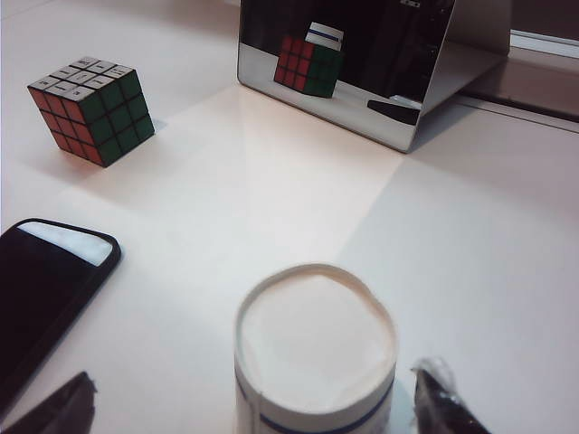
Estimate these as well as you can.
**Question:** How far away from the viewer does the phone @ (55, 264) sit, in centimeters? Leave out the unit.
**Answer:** 24.8

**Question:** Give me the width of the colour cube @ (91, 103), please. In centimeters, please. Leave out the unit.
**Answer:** 8.0

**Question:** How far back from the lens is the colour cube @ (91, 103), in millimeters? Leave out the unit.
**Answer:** 297

